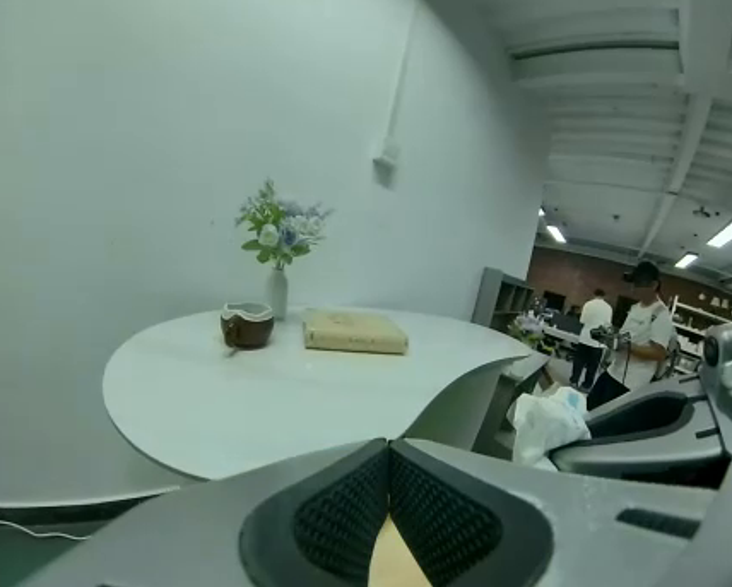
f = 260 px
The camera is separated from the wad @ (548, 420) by 0.11 meters.
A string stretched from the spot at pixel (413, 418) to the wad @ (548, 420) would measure 0.24 meters.
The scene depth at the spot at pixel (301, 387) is 0.36 meters.
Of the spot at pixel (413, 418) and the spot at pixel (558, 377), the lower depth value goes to the spot at pixel (413, 418).
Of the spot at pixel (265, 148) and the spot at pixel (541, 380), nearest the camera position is the spot at pixel (265, 148).
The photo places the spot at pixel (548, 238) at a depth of 4.55 meters.
